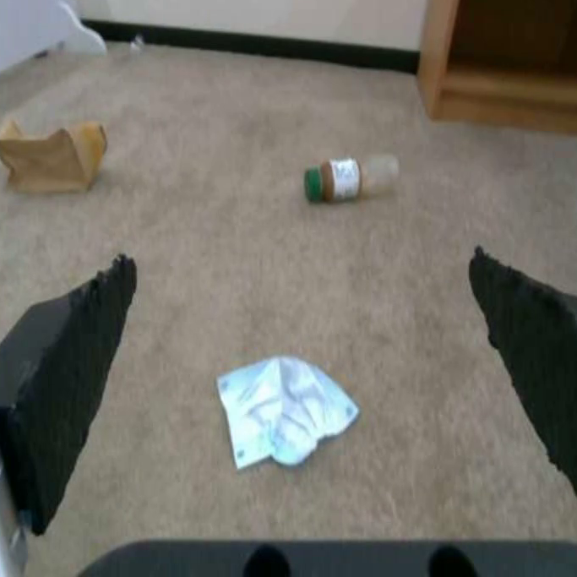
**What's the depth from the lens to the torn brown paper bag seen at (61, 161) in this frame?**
68.0 centimetres.

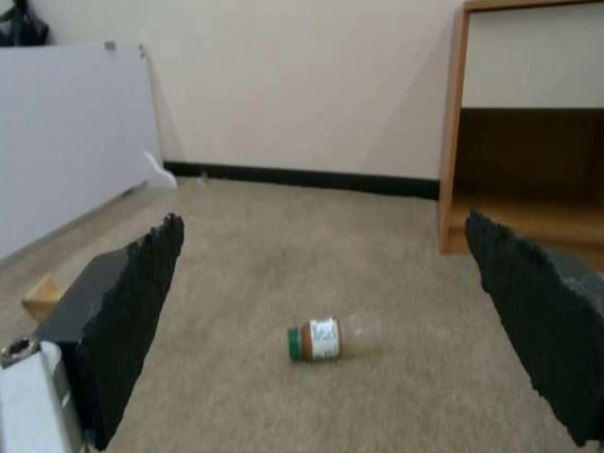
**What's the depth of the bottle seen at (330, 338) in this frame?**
58.8 centimetres.

